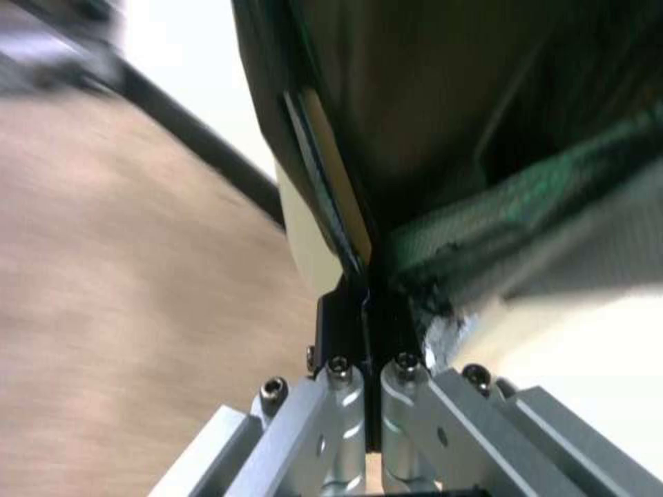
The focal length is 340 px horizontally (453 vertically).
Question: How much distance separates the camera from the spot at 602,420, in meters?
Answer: approx. 0.438 m

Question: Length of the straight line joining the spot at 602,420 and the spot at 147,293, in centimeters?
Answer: approx. 59.0 cm

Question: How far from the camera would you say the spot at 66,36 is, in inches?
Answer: approx. 24.2 in

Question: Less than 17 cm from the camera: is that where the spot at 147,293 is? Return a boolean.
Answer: false

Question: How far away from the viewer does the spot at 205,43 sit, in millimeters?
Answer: approx. 567 mm

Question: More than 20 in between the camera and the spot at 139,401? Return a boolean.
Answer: false

